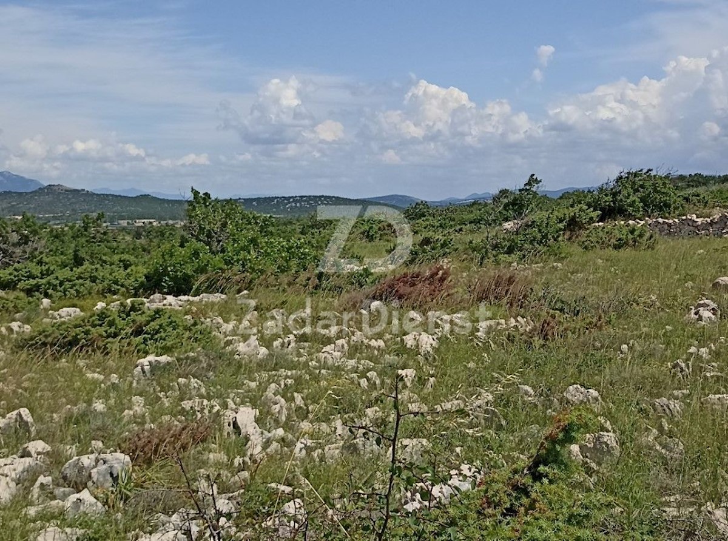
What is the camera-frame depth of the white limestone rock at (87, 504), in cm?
297.3
